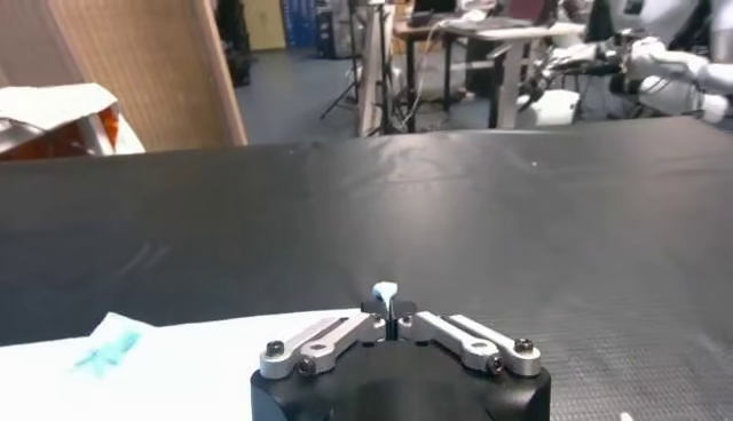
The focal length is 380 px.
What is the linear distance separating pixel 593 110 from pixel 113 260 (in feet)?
10.388

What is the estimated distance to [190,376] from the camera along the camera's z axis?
0.679 ft

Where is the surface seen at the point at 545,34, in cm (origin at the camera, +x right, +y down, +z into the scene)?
(59.0, -60.9, 124.9)

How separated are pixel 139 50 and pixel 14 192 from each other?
145.2cm

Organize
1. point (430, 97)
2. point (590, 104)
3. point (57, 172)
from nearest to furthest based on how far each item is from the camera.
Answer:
1. point (57, 172)
2. point (590, 104)
3. point (430, 97)

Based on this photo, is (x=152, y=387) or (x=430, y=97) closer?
(x=152, y=387)

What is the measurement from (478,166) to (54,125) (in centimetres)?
96.2

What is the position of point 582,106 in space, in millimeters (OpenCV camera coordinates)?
(1594, -823, 2795)

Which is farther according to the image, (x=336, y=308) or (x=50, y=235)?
(x=50, y=235)

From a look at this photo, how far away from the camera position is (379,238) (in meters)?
0.303

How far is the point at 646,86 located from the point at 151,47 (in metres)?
2.015

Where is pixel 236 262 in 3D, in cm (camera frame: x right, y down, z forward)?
(-10.3, 3.5, 29.2)

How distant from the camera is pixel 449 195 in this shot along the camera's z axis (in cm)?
35.3

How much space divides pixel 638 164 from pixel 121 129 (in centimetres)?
126.2

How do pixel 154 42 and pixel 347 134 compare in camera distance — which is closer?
pixel 154 42

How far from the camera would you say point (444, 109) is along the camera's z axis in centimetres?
326.0

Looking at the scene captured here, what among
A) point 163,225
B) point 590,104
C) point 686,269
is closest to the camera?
point 686,269

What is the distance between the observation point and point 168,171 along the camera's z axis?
0.451 m

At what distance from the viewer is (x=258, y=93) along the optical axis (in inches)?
168.61

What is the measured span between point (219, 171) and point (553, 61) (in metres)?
1.642

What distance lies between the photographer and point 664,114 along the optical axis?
4.738ft

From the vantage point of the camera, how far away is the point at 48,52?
152.3 cm

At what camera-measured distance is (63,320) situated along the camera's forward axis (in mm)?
252
